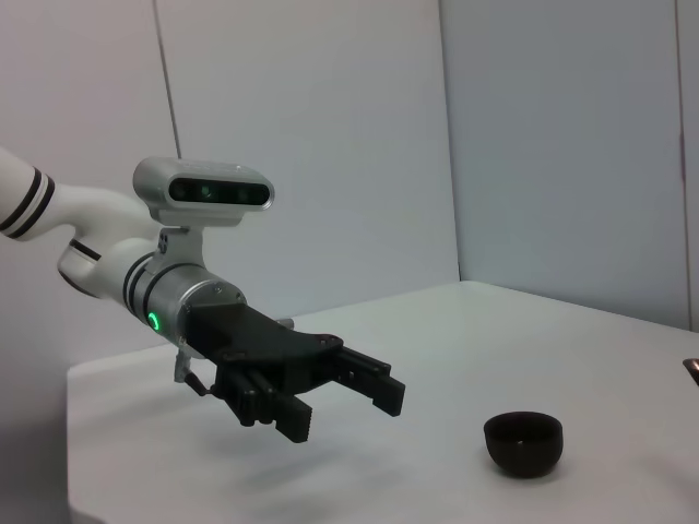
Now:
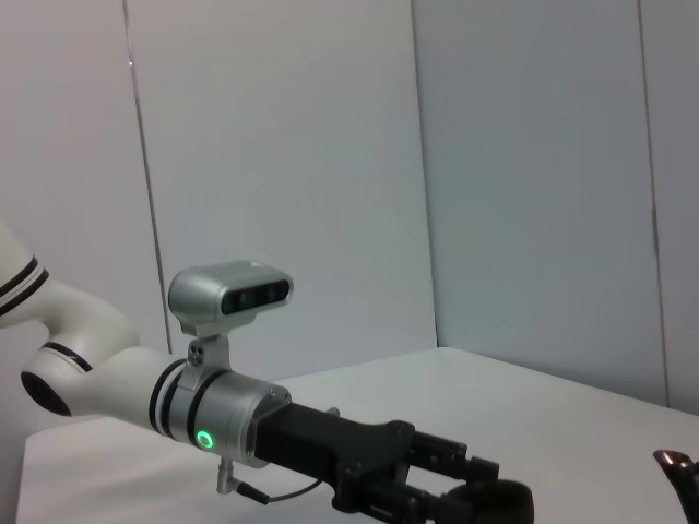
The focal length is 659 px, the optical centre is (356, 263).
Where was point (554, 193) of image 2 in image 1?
[579, 122]
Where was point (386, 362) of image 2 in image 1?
[409, 296]
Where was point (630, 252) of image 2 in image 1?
[656, 179]
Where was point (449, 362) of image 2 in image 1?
[471, 295]
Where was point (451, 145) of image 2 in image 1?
[473, 76]
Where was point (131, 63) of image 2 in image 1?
out of view
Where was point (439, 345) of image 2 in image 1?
[461, 279]
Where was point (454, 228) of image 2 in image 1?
[477, 162]
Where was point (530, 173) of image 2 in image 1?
[554, 101]
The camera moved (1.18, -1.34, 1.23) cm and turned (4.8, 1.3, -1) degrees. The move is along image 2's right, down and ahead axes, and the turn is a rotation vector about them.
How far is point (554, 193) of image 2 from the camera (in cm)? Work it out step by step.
In image 1: (579, 122)
Lens distortion: small
Corrected for the turn = (579, 122) rotated by (-4.8, -1.3, 1) degrees = (561, 183)
Parallax in y = 183 - 193 = -10 px
Pixels from centre = 183 - 263 = -80 px
Depth = (focal length * move down - pixels from centre * move ahead) / parallax = (659 * (-1.34) - (-80) * 1.23) / (-10) = (-883.06 - (-98.4)) / (-10) = -784.66 / (-10) = 78.5 cm
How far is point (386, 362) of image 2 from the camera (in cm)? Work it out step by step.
In image 1: (409, 296)
Lens distortion: small
Corrected for the turn = (409, 296) rotated by (-4.8, -1.3, 1) degrees = (393, 352)
Parallax in y = 352 - 362 = -10 px
Pixels from centre = 352 - 263 = 89 px
Depth = (focal length * move down - pixels from centre * move ahead) / parallax = (659 * (-1.34) - 89 * 1.23) / (-10) = (-883.06 - 109.47) / (-10) = -992.53 / (-10) = 99.3 cm
